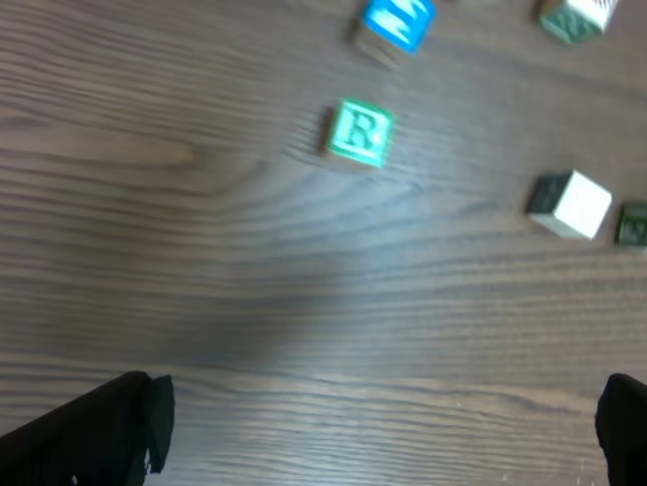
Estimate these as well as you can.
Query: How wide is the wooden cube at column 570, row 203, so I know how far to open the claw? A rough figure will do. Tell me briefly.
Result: Roughly 44 millimeters.
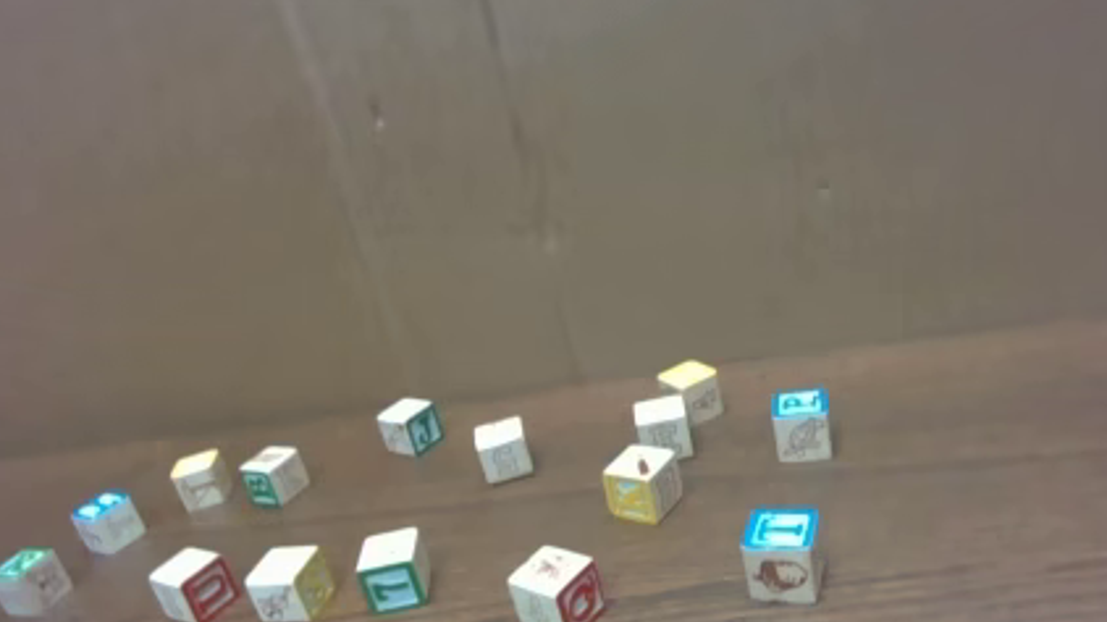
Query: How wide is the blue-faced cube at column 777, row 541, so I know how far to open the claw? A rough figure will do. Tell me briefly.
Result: Roughly 34 millimeters.
